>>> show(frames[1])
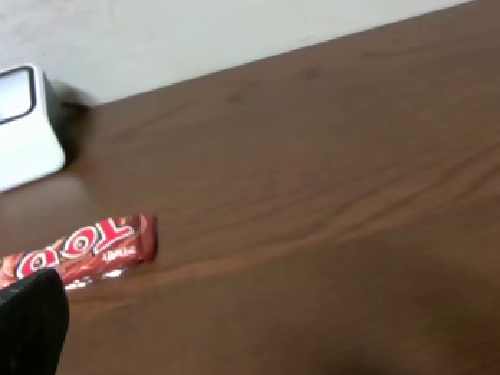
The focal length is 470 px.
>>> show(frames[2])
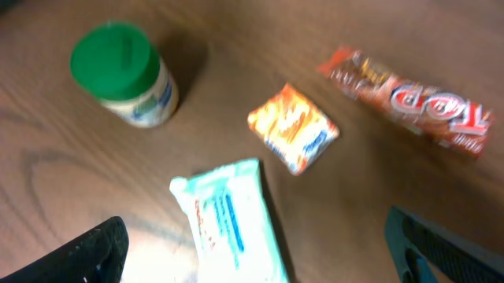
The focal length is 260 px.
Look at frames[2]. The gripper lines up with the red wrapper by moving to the right.
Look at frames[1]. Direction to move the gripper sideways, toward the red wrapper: left.
